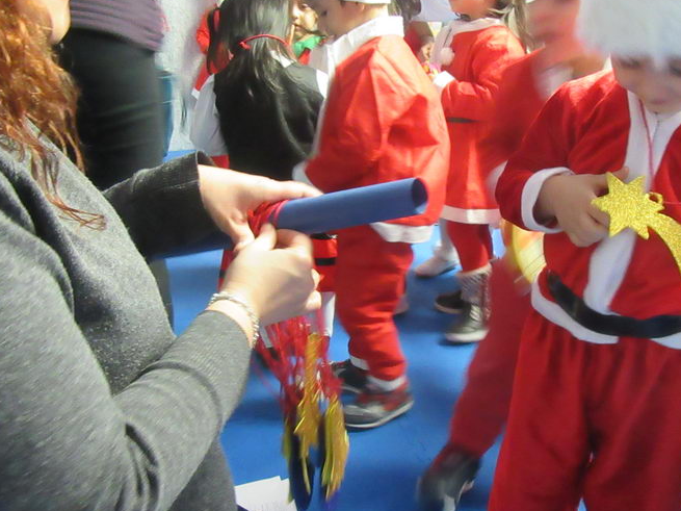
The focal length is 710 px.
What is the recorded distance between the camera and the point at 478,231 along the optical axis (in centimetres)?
228

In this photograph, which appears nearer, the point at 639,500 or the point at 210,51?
the point at 639,500

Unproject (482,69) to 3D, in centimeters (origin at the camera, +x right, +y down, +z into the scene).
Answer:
(43, -56, 215)

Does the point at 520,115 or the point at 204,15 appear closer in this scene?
the point at 520,115

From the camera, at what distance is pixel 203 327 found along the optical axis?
25.6 inches

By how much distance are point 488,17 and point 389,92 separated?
2.36ft

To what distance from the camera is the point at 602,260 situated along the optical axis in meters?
0.91

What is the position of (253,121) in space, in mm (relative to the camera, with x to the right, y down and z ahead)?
(-226, -350, 1884)

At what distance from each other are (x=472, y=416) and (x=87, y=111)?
0.89 meters

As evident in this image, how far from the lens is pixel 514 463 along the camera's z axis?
3.45ft

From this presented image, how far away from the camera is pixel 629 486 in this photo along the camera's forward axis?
989 mm

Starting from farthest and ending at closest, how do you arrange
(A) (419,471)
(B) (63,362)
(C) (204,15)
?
(C) (204,15), (A) (419,471), (B) (63,362)

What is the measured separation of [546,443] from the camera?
1.01 metres

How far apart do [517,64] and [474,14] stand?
999mm

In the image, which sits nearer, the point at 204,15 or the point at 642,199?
the point at 642,199

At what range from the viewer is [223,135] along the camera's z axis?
197 centimetres

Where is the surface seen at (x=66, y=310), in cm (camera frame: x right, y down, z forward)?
(-19, 4, 51)

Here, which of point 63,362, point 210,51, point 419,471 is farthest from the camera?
point 210,51

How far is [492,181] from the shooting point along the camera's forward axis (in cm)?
133

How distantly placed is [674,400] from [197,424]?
67cm

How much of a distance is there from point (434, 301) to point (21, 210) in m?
2.01

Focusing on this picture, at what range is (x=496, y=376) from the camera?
134 centimetres

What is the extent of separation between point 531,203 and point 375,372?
908mm
